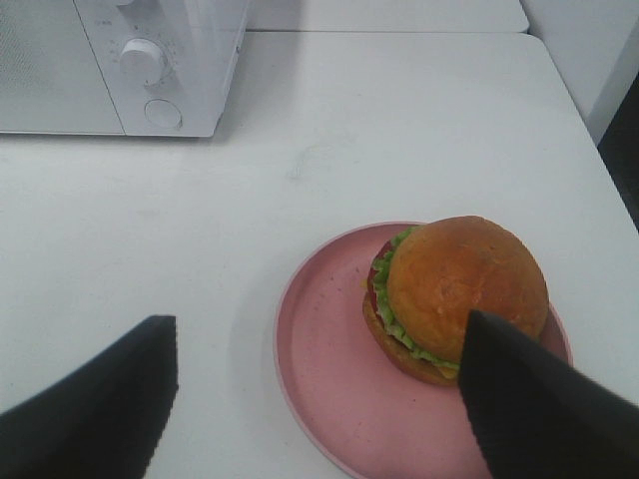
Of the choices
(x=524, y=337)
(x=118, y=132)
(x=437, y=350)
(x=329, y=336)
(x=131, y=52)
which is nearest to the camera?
(x=524, y=337)

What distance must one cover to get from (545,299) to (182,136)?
1.234 feet

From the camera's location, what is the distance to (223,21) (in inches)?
21.11

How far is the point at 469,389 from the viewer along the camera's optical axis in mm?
116

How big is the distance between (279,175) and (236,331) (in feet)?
0.58

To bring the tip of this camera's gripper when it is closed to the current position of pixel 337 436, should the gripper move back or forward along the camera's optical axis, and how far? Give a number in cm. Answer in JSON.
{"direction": "forward", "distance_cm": 21.8}

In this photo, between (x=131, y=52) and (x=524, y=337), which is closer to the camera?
(x=524, y=337)

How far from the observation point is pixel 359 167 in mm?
515

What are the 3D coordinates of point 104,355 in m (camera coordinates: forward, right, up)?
(0.095, -0.041, -0.026)

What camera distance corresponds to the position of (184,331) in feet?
1.30

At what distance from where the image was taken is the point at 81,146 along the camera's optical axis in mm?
537

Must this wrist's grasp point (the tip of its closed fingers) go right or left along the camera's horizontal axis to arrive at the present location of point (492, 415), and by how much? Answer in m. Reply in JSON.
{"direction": "right", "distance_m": 0.036}

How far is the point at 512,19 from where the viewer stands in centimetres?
70.4

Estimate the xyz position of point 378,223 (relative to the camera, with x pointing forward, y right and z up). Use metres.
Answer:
(0.426, 0.051, -0.002)

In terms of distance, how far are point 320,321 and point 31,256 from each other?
0.867ft

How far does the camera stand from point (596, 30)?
1.783 feet

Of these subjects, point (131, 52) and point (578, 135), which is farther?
point (578, 135)

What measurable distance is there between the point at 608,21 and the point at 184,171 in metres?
0.46

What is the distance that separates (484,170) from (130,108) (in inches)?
14.20

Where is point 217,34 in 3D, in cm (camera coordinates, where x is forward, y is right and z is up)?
(51.3, -10.5, 19.0)

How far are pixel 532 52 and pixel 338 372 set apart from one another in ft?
1.67

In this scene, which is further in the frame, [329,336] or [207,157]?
[207,157]

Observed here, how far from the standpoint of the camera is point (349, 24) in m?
0.69

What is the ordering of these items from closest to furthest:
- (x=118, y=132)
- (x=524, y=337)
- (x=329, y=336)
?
(x=524, y=337) → (x=329, y=336) → (x=118, y=132)

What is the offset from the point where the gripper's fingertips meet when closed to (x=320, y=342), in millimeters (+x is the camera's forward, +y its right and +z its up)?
(262, 1, -63)

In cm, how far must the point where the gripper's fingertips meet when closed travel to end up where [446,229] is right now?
22.0

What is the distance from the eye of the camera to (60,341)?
0.39m
